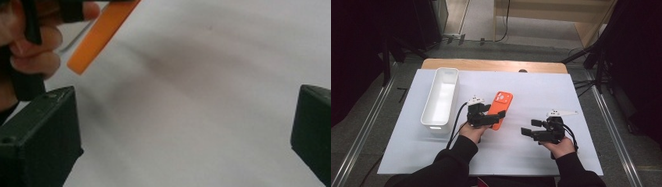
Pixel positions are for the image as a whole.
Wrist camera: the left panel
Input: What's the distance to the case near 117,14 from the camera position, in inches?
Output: 6.4 inches or so.
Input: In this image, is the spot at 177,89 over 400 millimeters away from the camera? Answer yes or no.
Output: No.
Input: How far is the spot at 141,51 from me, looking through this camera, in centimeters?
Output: 28.9 centimeters, roughly.
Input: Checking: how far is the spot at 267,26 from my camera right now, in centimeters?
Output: I'd say 22.9 centimeters.
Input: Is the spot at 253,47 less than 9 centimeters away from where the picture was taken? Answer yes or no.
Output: No.
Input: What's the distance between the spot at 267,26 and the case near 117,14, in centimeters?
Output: I get 12.9 centimeters.
